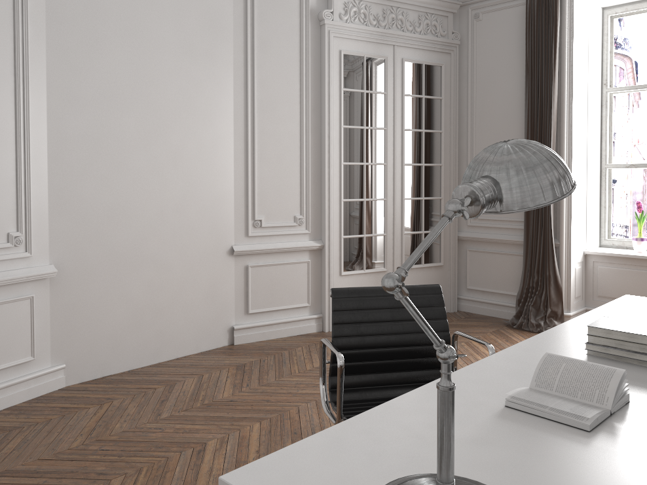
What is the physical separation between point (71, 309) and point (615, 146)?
7.29 m

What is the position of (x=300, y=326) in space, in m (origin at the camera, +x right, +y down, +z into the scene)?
(-0.20, 0.73, 5.14)

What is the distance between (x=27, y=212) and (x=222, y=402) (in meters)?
1.68

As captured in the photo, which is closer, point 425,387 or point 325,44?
point 425,387

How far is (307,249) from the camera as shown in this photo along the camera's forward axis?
16.8 ft

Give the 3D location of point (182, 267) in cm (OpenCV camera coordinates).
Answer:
(-108, 19, 446)

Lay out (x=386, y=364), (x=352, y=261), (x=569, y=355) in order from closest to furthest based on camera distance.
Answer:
1. (x=569, y=355)
2. (x=386, y=364)
3. (x=352, y=261)

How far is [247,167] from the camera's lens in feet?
15.7

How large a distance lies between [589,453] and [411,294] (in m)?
1.13

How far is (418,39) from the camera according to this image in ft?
17.9

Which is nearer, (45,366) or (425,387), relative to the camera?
(425,387)

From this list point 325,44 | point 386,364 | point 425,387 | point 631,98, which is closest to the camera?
point 425,387

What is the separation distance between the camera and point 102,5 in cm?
382

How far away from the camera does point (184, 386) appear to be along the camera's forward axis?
3898mm

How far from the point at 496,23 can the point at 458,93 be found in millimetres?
757

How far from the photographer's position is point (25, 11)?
3441mm

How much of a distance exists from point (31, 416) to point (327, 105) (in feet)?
10.6

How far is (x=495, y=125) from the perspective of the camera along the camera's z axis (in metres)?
5.62

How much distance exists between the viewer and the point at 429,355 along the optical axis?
7.86 feet

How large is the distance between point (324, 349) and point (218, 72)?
295 cm

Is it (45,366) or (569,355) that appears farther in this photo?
(45,366)

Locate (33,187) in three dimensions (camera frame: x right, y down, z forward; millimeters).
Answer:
(-1814, -344, 3601)

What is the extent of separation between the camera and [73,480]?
2.73 metres
